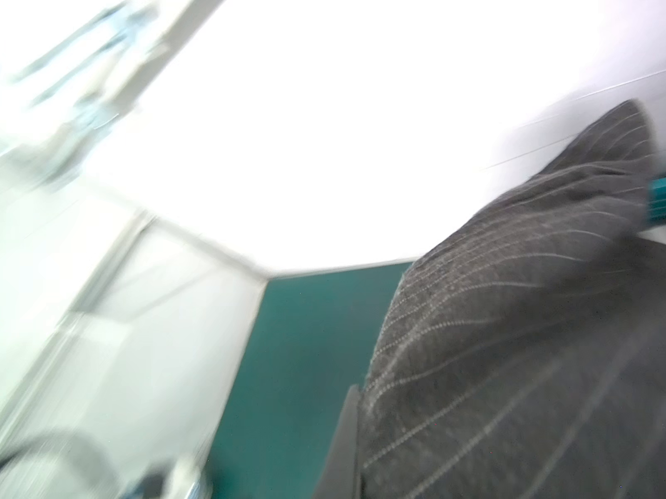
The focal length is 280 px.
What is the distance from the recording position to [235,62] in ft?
1.239

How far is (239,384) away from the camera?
0.814 metres

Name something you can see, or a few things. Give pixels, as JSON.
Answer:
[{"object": "striped cloth", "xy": [537, 345]}]

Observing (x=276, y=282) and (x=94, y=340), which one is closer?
(x=94, y=340)

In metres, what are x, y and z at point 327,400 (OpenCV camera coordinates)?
(-0.008, 0.303, 0.613)

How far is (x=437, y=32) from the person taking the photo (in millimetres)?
279

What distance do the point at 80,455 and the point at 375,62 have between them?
0.900m

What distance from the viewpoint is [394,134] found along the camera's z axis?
0.404 m

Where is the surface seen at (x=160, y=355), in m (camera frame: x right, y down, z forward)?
(-0.441, 0.255, 0.776)

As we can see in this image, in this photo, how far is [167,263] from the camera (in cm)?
82.0

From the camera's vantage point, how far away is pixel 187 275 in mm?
853

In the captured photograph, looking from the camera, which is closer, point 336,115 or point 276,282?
point 336,115

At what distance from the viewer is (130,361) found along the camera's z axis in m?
0.732

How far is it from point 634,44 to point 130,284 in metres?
0.984

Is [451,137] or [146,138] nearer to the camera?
[451,137]

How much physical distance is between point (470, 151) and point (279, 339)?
0.648 meters

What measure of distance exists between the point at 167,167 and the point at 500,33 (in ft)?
2.043

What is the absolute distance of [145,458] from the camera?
2.371ft
